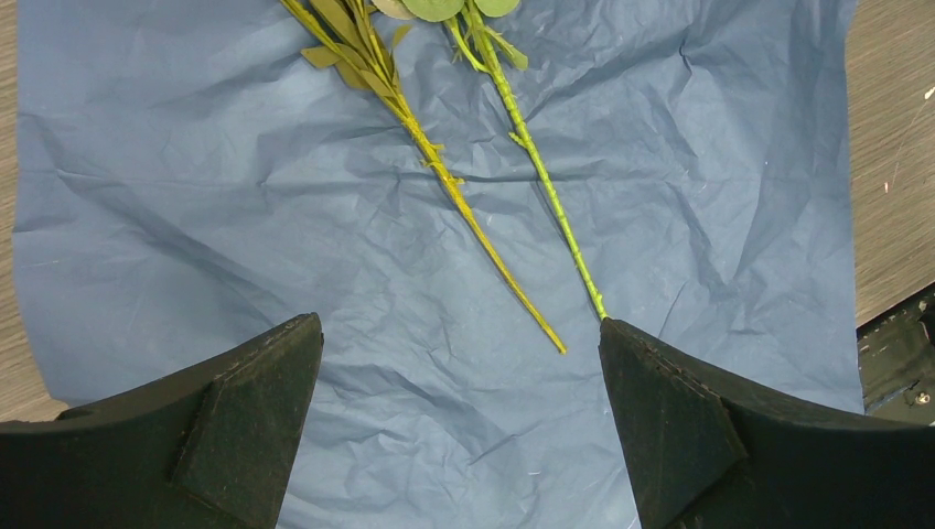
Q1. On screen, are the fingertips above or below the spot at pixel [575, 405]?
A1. above

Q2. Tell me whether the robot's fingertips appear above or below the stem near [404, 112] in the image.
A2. below

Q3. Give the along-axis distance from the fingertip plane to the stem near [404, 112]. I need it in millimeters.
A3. 165

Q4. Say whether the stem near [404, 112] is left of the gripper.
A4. yes

